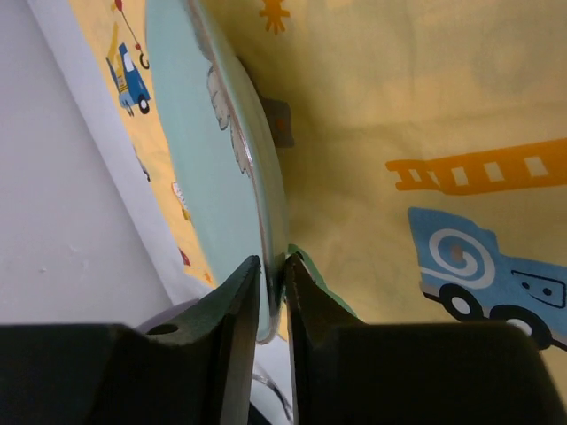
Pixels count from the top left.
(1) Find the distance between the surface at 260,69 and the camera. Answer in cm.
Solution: Its depth is about 17.1 centimetres.
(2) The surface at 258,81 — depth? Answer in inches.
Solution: The surface at 258,81 sits about 7.0 inches away.
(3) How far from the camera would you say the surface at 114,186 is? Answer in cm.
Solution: Close to 69.3 centimetres.
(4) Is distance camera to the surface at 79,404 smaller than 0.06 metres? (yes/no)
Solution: Yes
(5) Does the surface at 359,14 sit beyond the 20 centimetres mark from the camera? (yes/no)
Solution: No
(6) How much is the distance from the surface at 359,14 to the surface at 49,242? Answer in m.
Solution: Best guess: 0.713 metres.
